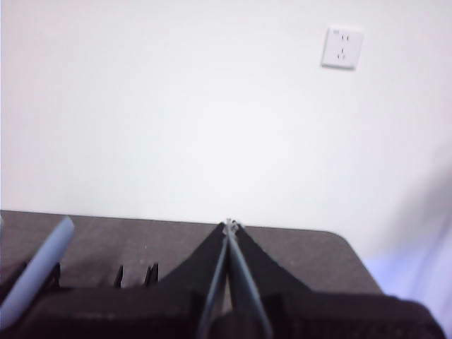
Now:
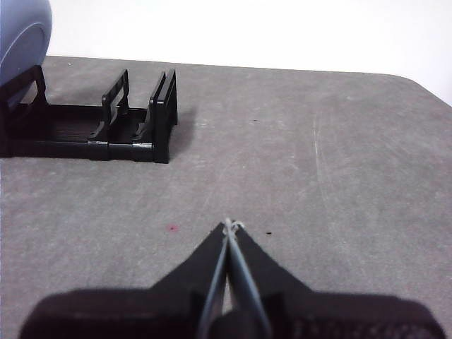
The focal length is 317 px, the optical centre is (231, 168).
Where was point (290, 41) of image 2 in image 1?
[253, 207]
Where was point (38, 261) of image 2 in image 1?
out of view
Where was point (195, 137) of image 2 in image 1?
hidden
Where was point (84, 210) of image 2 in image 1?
out of view
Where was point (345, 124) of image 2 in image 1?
hidden
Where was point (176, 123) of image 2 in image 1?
hidden
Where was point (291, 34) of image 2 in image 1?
[253, 202]
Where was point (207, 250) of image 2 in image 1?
on the gripper
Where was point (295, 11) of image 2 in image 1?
[256, 188]
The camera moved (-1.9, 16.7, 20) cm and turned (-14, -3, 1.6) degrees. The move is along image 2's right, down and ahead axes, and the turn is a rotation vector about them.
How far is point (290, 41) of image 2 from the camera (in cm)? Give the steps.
In image 1: (253, 207)
Lens distortion: small
With the camera's turn undone = (253, 207) rotated by (14, 3, -1.6) degrees = (270, 128)
Parallax in y = 128 - 41 = 87 px
Pixels from centre = 128 - 168 = -40 px
Depth = (focal length * move down - pixels from centre * move ahead) / parallax = (317 * 16.7 - (-40) * 20) / 87 = (5293.9 - (-800)) / 87 = 6093.9 / 87 = 70.0 cm
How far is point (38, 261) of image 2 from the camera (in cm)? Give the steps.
In image 1: out of view, so can't triangulate
Depth by eye ~ 25.3 cm
